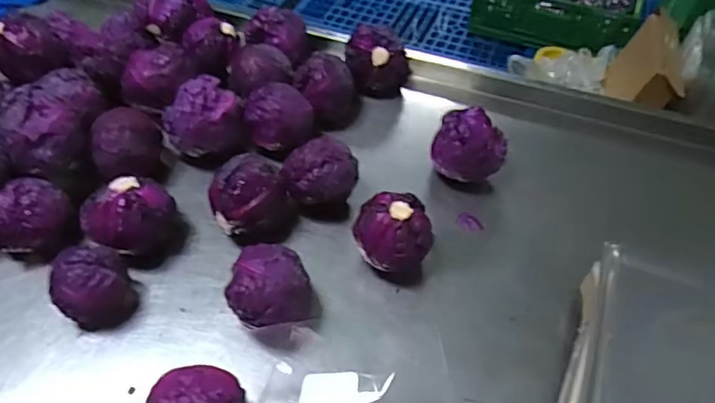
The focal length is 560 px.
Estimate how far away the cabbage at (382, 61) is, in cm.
101.5
